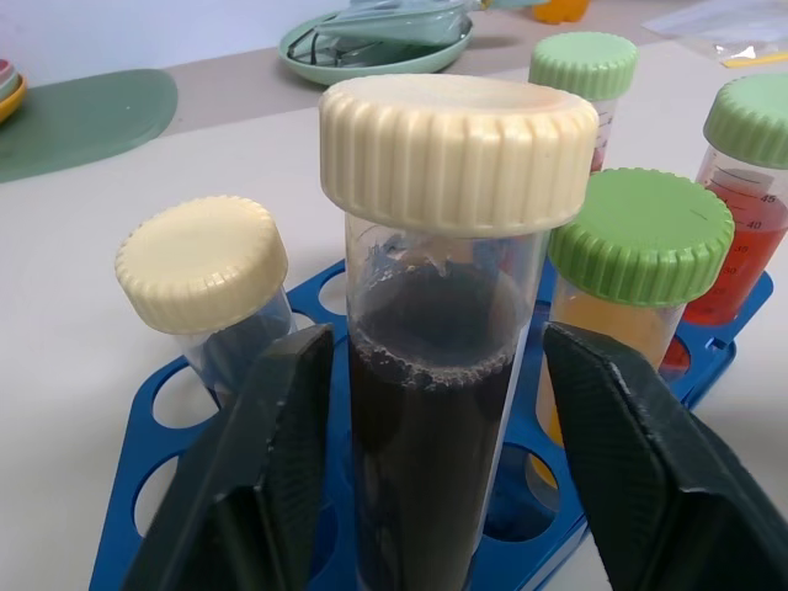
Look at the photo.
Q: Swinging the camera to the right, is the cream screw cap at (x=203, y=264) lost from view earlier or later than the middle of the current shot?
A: Earlier.
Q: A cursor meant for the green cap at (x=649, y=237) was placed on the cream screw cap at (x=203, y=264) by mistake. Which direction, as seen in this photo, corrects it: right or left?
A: Right.
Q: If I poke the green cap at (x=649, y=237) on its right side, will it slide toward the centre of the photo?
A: Yes.
